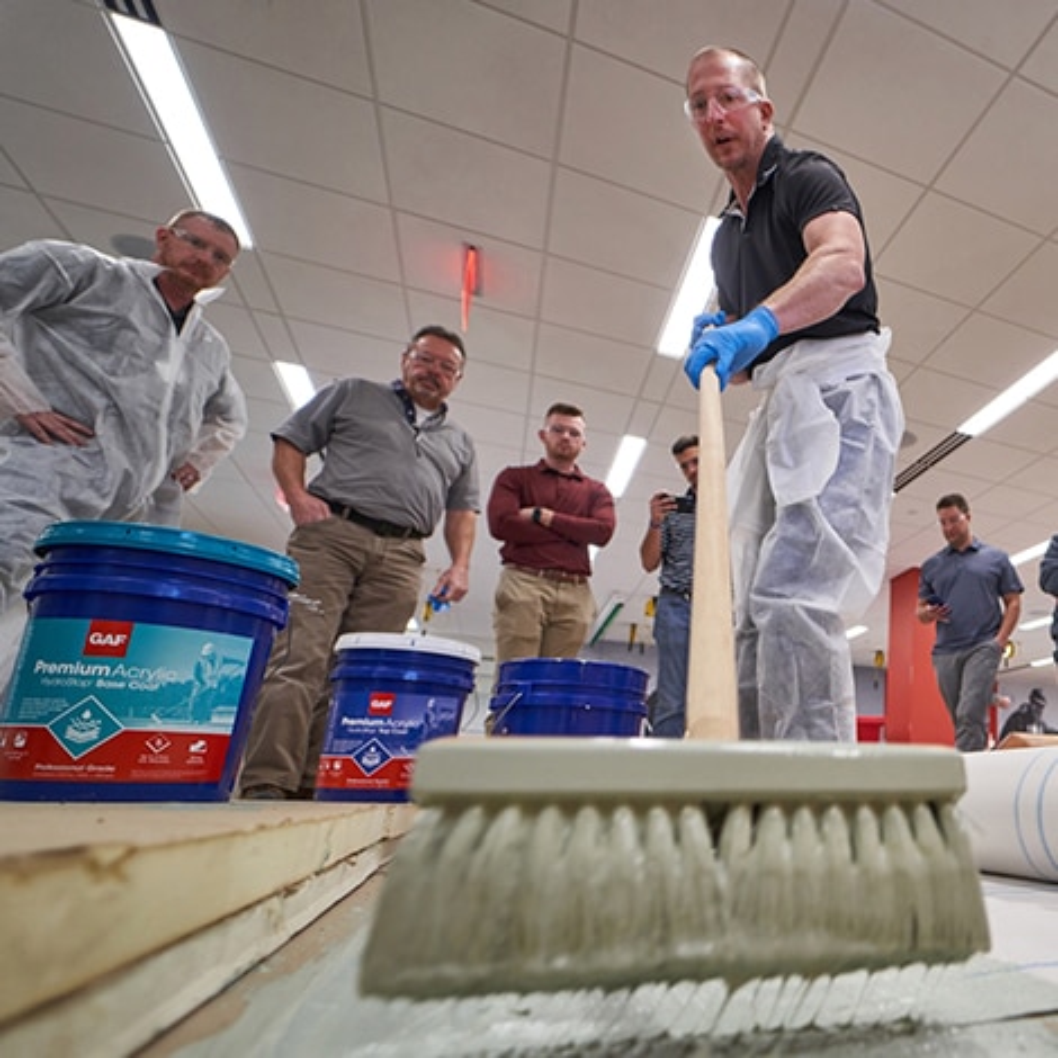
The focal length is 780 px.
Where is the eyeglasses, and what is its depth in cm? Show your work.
Position in the image: (721, 102)
Edges: (685, 111), (759, 93)
Span in the image = sqrt((759 - 685)**2 + (111 - 93)**2) = 76 px
Physical span ~ 15.1 cm
Distance = focal length * physical span / span in the image = 780 * 15.1 / 76 = 155.0 cm
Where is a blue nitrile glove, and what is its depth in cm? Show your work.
Position in the image: (732, 345)
Edges: (687, 374), (775, 320)
Span in the image = sqrt((775 - 687)**2 + (374 - 320)**2) = 103 px
Physical span ~ 16.9 cm
Distance = focal length * physical span / span in the image = 780 * 16.9 / 103 = 128.0 cm
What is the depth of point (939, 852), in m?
0.59
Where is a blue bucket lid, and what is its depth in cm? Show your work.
Position in the image: (167, 545)
Edges: (46, 530), (296, 563)
Span in the image = sqrt((296 - 46)**2 + (563 - 530)**2) = 252 px
Physical span ~ 32.6 cm
Distance = focal length * physical span / span in the image = 780 * 32.6 / 252 = 100.9 cm
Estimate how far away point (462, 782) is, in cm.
55.3
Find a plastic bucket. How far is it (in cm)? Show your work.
Position in the image: (390, 710)
Edges: (329, 800), (437, 638)
Span in the image = sqrt((437 - 329)**2 + (800 - 638)**2) = 195 px
Physical span ~ 36.6 cm
Distance = focal length * physical span / span in the image = 780 * 36.6 / 195 = 146.4 cm
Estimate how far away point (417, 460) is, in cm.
218.2
